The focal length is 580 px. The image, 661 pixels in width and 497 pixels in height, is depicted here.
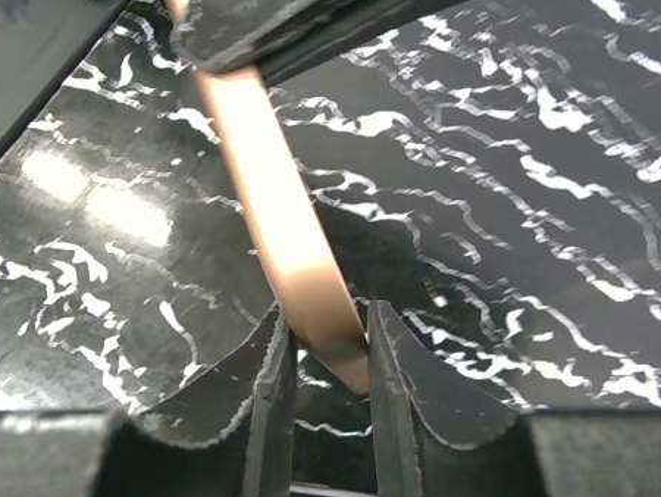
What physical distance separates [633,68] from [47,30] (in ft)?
1.37

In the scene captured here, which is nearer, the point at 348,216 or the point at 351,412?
the point at 351,412

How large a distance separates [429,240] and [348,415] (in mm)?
116

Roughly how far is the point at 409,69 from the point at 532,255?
0.493ft

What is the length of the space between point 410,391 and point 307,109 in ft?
0.99

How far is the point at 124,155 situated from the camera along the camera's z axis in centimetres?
33.2

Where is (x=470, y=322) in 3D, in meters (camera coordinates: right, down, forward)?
(0.084, 0.044, 0.343)

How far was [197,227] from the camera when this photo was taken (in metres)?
0.33

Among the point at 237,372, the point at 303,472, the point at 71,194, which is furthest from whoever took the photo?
the point at 71,194

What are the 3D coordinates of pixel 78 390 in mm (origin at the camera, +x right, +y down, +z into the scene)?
(-126, 71, 288)

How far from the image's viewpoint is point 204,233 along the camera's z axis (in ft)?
1.07

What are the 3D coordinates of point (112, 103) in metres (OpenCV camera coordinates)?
(-0.130, -0.086, 0.341)

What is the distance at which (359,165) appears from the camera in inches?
14.22

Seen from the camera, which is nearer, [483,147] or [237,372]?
[237,372]

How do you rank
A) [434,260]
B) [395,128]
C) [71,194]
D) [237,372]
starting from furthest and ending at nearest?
1. [395,128]
2. [434,260]
3. [71,194]
4. [237,372]

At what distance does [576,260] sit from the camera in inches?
14.62

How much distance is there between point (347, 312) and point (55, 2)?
33.5 centimetres

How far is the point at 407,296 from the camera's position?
340 millimetres

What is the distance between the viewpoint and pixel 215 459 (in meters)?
0.04

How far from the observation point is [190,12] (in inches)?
4.35

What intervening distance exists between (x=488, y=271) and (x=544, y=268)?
0.04 m

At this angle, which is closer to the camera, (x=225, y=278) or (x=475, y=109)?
(x=225, y=278)

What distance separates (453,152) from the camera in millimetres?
379
